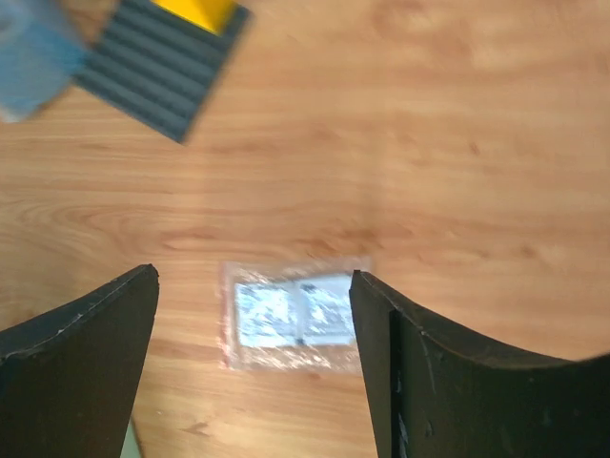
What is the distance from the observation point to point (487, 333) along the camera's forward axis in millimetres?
308

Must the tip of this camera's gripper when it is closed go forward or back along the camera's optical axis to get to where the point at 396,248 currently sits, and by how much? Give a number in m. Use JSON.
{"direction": "forward", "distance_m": 0.172}

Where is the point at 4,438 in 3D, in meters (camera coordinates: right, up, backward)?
(-0.048, -0.034, -0.061)

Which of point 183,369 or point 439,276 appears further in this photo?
point 183,369

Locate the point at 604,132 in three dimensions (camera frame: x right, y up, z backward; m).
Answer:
(0.209, 0.068, -0.304)

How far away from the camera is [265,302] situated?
0.327 meters

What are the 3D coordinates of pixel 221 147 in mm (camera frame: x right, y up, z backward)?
(-72, 70, -346)

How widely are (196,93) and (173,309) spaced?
187mm

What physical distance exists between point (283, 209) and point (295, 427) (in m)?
0.174

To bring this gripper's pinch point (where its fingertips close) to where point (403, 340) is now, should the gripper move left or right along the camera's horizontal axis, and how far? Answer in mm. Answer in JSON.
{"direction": "right", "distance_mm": 40}

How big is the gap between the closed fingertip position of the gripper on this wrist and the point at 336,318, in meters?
0.181

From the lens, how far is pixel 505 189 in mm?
311

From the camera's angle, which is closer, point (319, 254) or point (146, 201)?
point (319, 254)

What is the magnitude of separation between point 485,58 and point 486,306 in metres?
0.185

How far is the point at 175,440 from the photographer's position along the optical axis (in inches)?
13.33

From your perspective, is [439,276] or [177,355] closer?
[439,276]

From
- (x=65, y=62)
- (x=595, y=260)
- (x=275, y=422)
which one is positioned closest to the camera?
(x=595, y=260)

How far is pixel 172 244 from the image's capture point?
0.348 meters

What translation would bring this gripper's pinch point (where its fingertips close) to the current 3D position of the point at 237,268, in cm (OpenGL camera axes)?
(-3.7, -1.6, -18.9)

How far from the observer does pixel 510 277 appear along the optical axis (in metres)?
0.307

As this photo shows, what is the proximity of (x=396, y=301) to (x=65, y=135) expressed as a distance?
0.381 metres

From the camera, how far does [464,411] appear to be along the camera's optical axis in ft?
0.207

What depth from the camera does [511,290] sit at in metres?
0.307

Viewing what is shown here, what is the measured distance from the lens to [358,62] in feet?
1.090

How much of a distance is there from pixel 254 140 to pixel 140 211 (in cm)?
12.1

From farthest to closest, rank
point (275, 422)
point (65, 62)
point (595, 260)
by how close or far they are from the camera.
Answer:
point (65, 62) > point (275, 422) > point (595, 260)

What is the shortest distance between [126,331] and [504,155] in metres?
0.293
